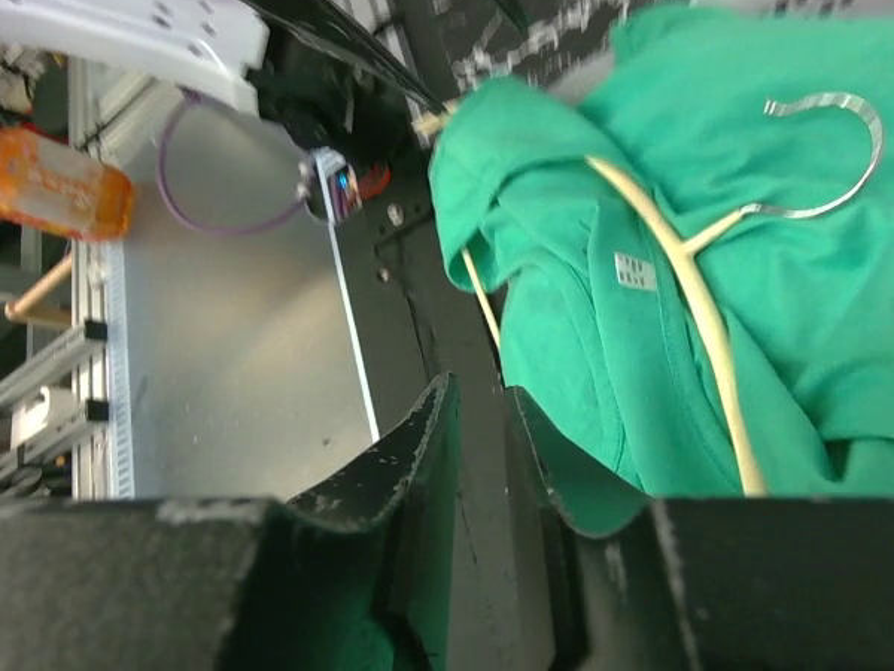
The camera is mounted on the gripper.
the green cloth at (836,301) depth value	8.2 inches
the green cloth at (836,301) sideways correction	right 5.1 inches
